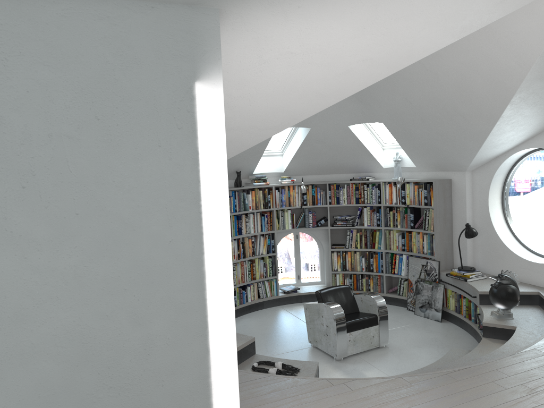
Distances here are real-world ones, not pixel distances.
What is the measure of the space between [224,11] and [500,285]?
4470 mm

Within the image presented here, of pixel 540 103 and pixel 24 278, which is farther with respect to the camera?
pixel 540 103

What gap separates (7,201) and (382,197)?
6.25m

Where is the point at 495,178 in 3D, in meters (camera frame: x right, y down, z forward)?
(3.13, -0.16, 6.59)

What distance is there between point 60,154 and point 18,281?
0.64 m

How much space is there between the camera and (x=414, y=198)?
7341 mm

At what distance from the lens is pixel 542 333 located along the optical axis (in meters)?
4.93

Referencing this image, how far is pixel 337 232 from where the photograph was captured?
27.3 ft

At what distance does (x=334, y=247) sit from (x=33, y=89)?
6380mm

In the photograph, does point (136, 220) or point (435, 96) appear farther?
point (435, 96)

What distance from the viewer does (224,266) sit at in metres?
2.68

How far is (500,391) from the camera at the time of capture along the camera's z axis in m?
3.43

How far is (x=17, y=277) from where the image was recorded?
226cm

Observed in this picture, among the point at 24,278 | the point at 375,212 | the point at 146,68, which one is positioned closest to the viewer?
the point at 24,278

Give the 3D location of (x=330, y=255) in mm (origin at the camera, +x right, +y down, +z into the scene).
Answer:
(1004, 1119, 8056)

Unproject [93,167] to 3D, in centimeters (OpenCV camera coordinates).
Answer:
(-90, -11, 238)

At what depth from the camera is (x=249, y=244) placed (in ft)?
25.2

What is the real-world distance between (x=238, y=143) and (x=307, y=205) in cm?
390

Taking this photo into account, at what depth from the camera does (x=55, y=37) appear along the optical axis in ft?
7.51

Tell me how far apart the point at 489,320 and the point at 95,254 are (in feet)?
15.3

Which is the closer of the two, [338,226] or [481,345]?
[481,345]

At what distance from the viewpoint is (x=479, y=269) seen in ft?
22.6

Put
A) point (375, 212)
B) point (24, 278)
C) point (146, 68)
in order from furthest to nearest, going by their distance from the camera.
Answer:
point (375, 212), point (146, 68), point (24, 278)
